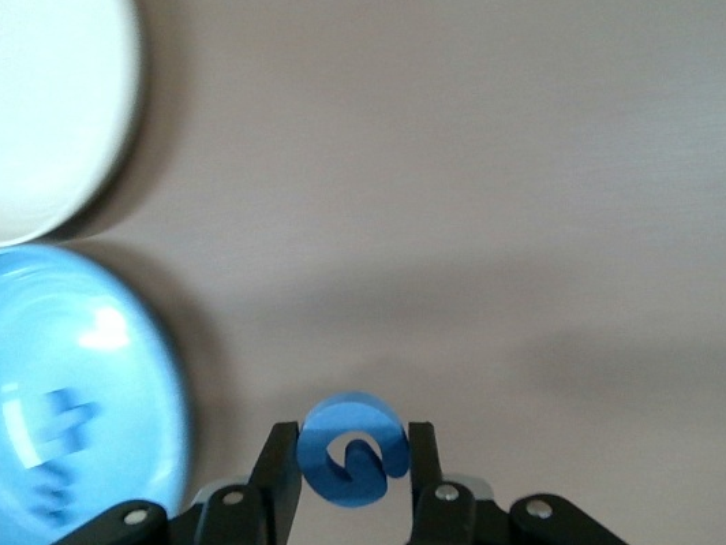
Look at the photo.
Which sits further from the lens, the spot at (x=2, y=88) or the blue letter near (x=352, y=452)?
The spot at (x=2, y=88).
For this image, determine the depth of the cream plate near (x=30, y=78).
31.1 centimetres.
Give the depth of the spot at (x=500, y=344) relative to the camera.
24.3 centimetres.
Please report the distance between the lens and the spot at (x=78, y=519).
32.4 centimetres.
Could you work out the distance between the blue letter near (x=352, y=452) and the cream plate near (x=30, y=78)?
30.0 centimetres.
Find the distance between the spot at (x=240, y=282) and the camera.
28.2 centimetres.
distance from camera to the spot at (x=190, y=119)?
28.3 centimetres.
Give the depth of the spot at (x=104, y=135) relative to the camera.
29.4 centimetres.
